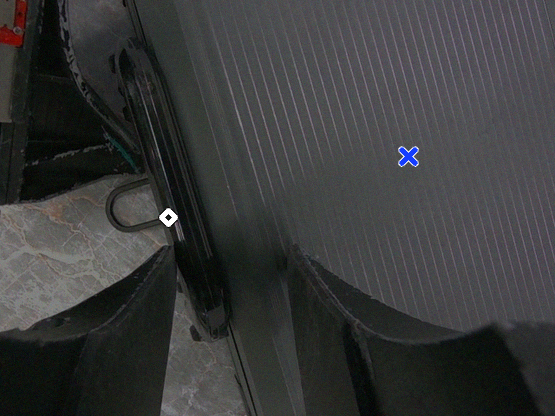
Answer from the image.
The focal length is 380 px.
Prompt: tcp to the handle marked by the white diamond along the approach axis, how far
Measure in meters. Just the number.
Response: 0.010

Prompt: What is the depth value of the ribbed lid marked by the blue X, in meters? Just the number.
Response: 0.166

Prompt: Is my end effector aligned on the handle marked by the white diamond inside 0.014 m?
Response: No.

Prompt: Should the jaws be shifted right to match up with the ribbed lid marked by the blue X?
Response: Yes.

